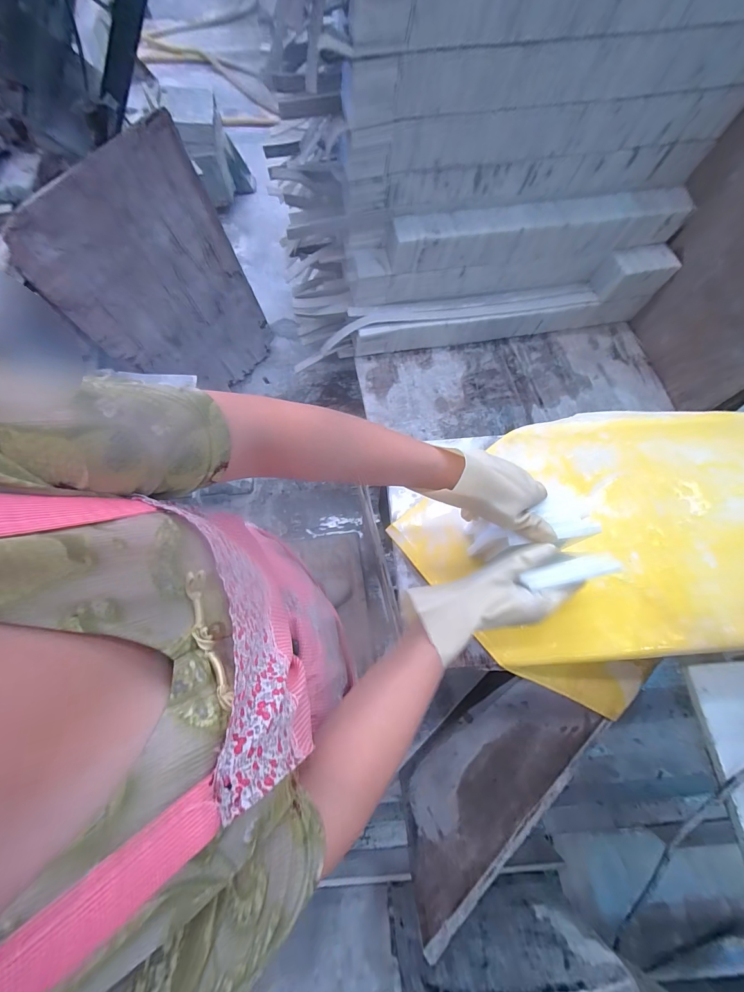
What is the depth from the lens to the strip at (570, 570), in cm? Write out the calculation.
Opposite edges: (519, 583), (618, 561)
Actual size across the view: about 10.4 cm
Size in the image = sqrt((618 - 519)^2 + (583 - 561)^2) = 101 px
Focal length: about 360 px
Distance = focal length * actual size / size in the image = 360 * 10.4 / 101 = 37.1 cm
